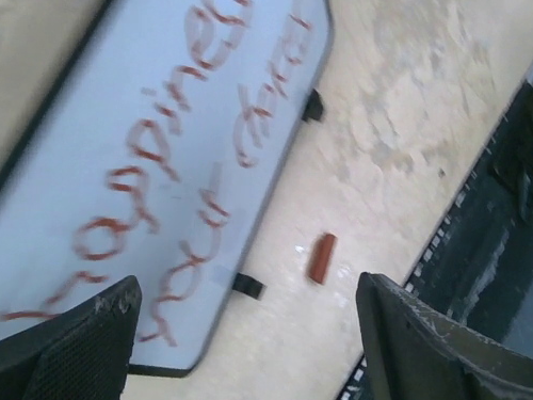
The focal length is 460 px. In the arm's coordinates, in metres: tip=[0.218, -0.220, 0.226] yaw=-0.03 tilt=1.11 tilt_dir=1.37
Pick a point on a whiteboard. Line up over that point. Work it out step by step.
Whiteboard: pixel (129, 194)
Going straight down, the gripper lands at: (192, 302)
Error right in the image ≈ -0.041 m
Error up in the image ≈ 0.043 m
Image right, in the arm's axes = (cos(yaw), sin(yaw)) = (cos(-0.03), sin(-0.03)) = (1.000, -0.030)
Image up, in the arm's axes = (-sin(yaw), cos(yaw)) = (0.030, 1.000)
Move = error right · image right + error up · image up = -0.041 · (1.000, -0.030) + 0.043 · (0.030, 1.000) = (-0.040, 0.044) m
Target = tip + move = (0.218, -0.220) + (-0.040, 0.044) = (0.178, -0.176) m
Distance to move = √((-0.040)² + 0.044²) = 0.059 m
Lined up before moving (within 0.02 m)? 0.059 ≥ 0.02, so no
